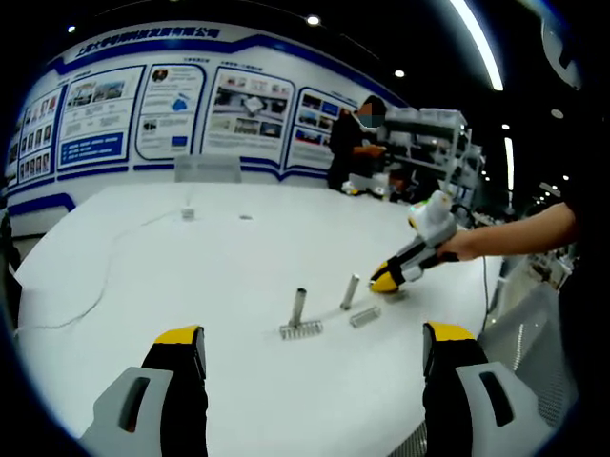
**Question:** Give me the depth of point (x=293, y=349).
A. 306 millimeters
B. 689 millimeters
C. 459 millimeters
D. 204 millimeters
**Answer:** D.

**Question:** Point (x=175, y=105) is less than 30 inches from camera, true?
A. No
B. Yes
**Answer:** A.

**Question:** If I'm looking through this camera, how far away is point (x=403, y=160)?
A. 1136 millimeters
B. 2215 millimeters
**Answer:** B.

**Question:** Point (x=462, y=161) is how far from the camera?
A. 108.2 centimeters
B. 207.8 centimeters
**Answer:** B.

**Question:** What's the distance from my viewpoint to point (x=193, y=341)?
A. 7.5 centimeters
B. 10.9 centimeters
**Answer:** A.

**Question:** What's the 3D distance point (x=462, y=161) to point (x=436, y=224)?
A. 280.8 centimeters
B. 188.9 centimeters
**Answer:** A.

